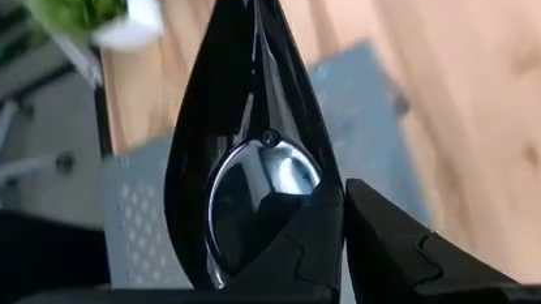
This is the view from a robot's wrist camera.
Input: Which is closer: the spot at pixel 190,59, the spot at pixel 455,183?
Output: the spot at pixel 455,183
Input: Camera distance of the spot at pixel 278,208? Don't use digits.
Output: thirteen centimetres
Input: Please report the distance between the lens and the spot at pixel 522,185. Don't use digits.
Output: thirty-three centimetres
Input: Estimate the distance between the camera and the spot at pixel 267,192. Don't use digits.
Output: thirteen centimetres
Input: The spot at pixel 110,30 farther than the spot at pixel 346,165 by? Don't use digits.
Output: twenty-five centimetres
